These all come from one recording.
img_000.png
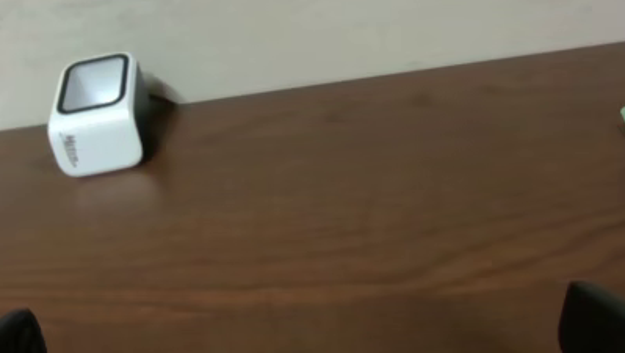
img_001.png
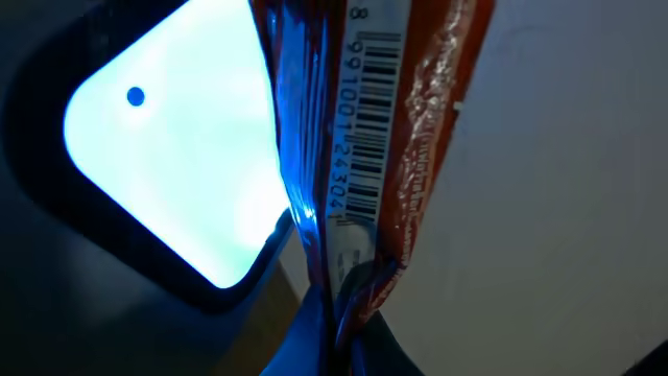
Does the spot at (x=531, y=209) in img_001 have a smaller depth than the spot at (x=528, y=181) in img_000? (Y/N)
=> Y.
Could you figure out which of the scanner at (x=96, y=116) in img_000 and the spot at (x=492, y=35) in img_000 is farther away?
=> The spot at (x=492, y=35) in img_000.
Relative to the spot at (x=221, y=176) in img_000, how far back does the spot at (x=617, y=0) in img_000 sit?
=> 8.3 cm.
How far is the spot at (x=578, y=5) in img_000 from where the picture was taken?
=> 55.3 cm.
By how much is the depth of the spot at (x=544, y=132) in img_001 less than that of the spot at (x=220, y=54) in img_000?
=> 40.9 cm.
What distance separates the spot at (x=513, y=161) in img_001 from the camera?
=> 17.7 cm.
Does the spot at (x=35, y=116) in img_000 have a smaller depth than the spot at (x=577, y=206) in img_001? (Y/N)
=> N.
